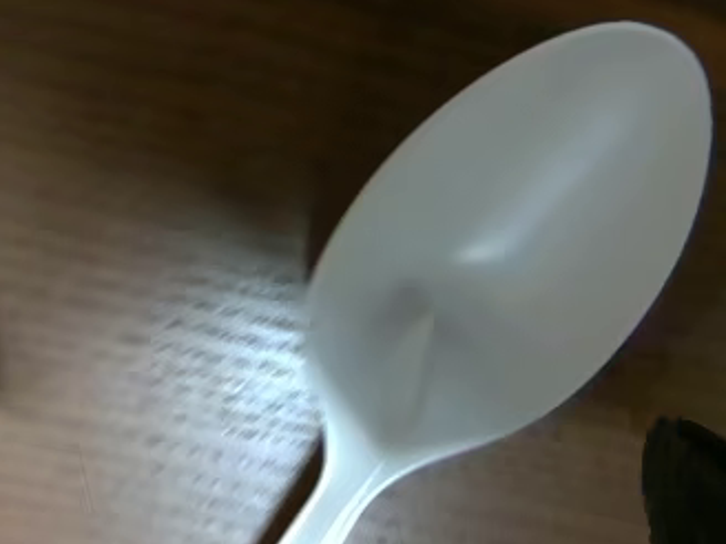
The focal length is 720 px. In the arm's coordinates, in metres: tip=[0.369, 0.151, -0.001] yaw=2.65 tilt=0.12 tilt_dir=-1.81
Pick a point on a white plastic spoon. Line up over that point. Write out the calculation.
White plastic spoon: pixel (505, 246)
Going straight down, the gripper lands at: (294, 409)
Gap right in the image ≈ 0.026 m
Gap up in the image ≈ 0.031 m
Image right, in the arm's axes = (cos(yaw), sin(yaw)) = (cos(2.65), sin(2.65)) = (-0.882, 0.472)
Image up, in the arm's axes = (-sin(yaw), cos(yaw)) = (-0.472, -0.882)
Move = gap right · image right + gap up · image up = 0.026 · (-0.882, 0.472) + 0.031 · (-0.472, -0.882) = (-0.038, -0.015) m
Target = tip + move = (0.369, 0.151) + (-0.038, -0.015) = (0.331, 0.136) m
Distance to move = √((-0.038)² + (-0.015)²) = 0.041 m
Lined up before moving (within 0.02 m)? 0.041 ≥ 0.02, so no
